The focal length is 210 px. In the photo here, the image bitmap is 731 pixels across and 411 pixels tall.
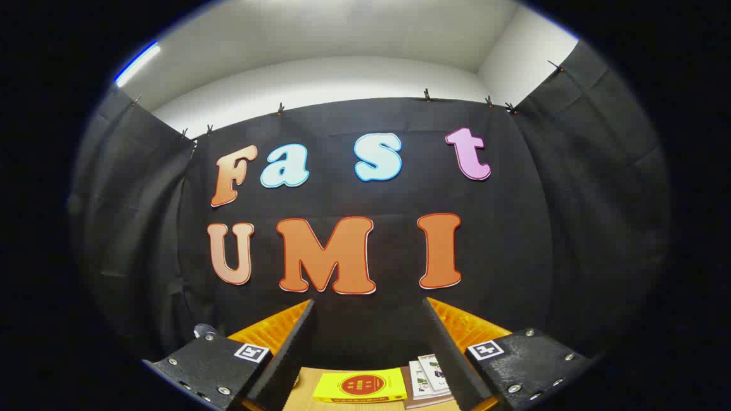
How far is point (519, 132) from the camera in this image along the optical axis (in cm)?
90.6

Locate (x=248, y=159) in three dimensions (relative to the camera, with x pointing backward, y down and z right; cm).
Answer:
(-92.9, -27.7, -60.0)

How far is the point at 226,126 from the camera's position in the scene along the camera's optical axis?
1.049 metres

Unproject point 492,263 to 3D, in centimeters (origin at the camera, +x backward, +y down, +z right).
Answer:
(-68.0, 25.4, 50.1)

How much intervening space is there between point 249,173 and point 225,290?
2.129 feet

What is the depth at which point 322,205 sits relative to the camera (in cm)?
80.1

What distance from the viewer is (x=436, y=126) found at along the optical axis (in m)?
0.917

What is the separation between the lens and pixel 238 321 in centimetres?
66.1

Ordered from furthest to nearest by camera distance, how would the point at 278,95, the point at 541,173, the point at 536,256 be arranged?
1. the point at 278,95
2. the point at 541,173
3. the point at 536,256

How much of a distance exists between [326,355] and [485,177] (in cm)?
108.8

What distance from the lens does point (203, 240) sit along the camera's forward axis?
0.804m

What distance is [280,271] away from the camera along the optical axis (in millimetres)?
725

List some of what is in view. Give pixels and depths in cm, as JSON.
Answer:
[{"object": "white wall", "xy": [336, 75], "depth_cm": 122.7}]

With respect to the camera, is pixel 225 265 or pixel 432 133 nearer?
pixel 225 265

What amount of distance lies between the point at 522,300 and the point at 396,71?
179.9 centimetres

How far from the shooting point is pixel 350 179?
83.3 cm

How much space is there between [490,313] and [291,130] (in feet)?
4.357
